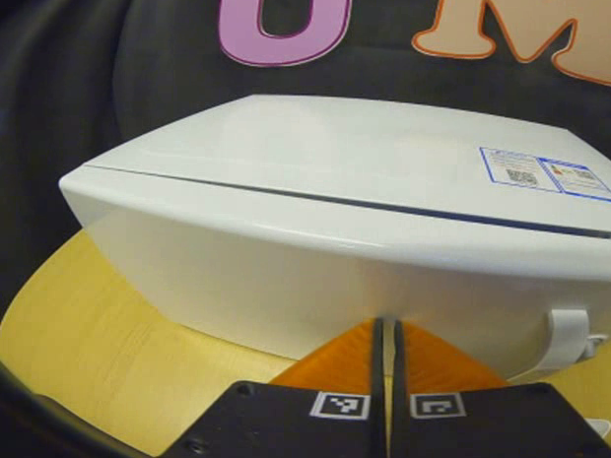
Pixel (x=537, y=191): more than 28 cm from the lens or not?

No.

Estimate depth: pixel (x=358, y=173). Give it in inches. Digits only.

5.9

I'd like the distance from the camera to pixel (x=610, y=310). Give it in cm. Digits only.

9.4

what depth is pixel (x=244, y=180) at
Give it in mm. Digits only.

149

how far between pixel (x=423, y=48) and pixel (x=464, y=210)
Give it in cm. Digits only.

38.4

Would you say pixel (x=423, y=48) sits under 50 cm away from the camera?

Yes.

